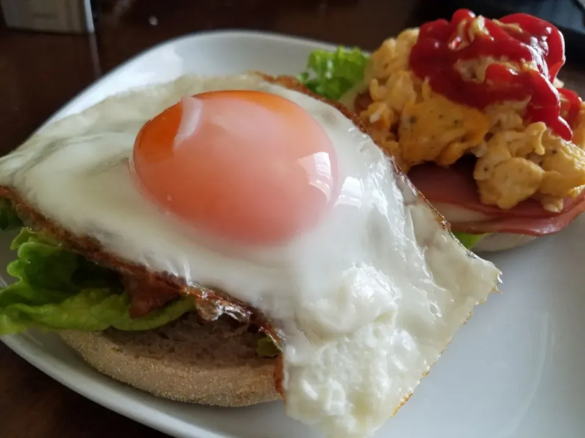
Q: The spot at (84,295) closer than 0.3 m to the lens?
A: yes
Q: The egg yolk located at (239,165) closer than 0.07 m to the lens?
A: no
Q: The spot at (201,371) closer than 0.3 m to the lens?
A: yes
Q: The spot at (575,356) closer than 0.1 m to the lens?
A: no
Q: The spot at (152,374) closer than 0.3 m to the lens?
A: yes
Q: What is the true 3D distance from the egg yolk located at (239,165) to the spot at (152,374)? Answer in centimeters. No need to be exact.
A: 5
